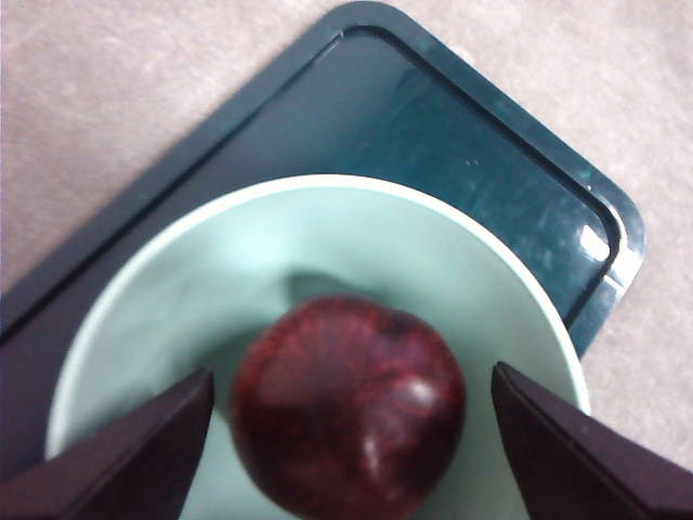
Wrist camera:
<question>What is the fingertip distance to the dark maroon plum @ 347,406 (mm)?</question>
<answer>Close to 16 mm.</answer>
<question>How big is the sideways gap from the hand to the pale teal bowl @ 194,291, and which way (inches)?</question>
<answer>Close to 1.8 in to the left.</answer>
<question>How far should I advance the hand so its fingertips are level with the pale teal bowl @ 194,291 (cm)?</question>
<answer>That'd be 2.1 cm.</answer>
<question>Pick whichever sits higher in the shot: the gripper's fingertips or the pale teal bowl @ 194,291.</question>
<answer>In the shot, the pale teal bowl @ 194,291 appears higher than the gripper's fingertips.</answer>
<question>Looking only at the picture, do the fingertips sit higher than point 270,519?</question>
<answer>Yes.</answer>
